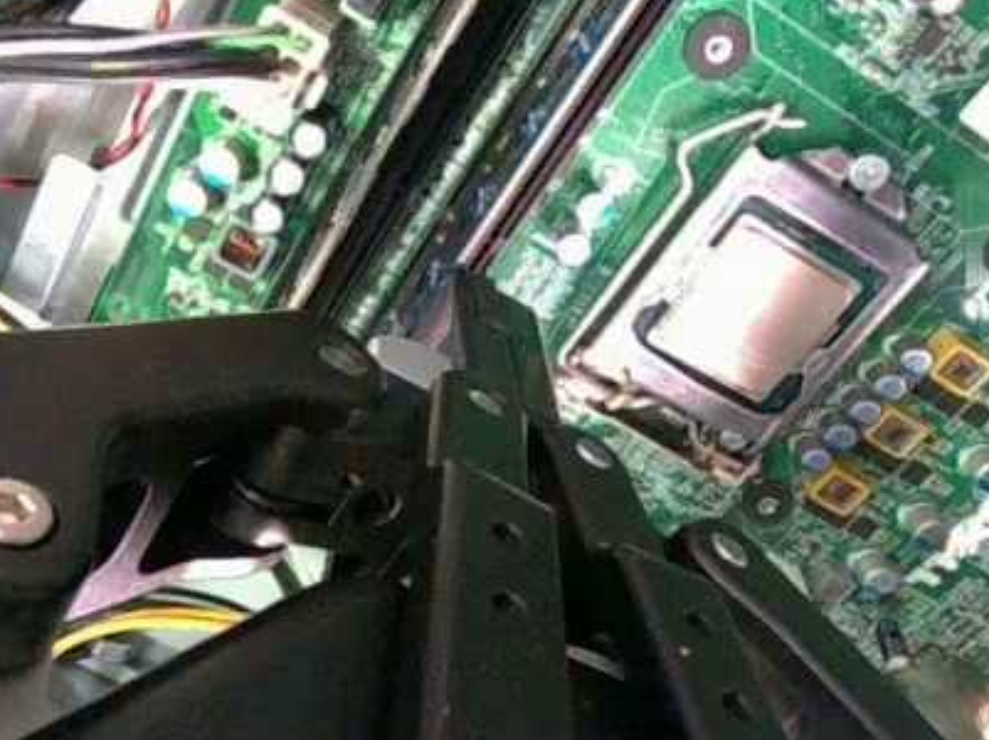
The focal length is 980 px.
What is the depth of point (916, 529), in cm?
22.6
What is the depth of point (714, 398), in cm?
21.0
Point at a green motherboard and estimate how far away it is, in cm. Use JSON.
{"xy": [837, 205], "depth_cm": 18.6}
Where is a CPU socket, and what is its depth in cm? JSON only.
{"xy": [733, 319], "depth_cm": 20.0}
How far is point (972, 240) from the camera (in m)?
0.193
